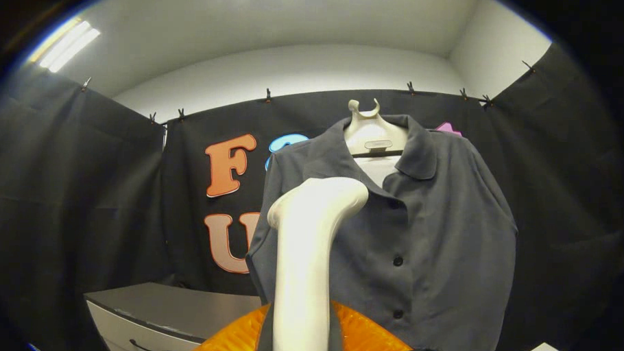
Which sits closer to the camera, the spot at [152, 76] or the shirt seen at [424, 243], in this frame?
Answer:
The shirt seen at [424, 243]
For this image, determine the depth of the spot at [225, 213]. [mm]
Answer:
Approx. 1006 mm
Let me know the depth of the spot at [247, 223]. [mm]
Answer:
Approx. 979 mm
How far into the scene is the garment steamer seen at [304, 298], counting from the camera, in mm?
Answer:
Approx. 96 mm
In this image, is the grey cabinet seen at [157, 315] over 100 mm away from the camera? Yes or no?
Answer:
Yes
What is the depth value of the spot at [306, 288], in mm?
Answer:
Approx. 102 mm
Find the distance between the spot at [171, 107] and the camera. [mm]
Answer:
Approx. 1998 mm
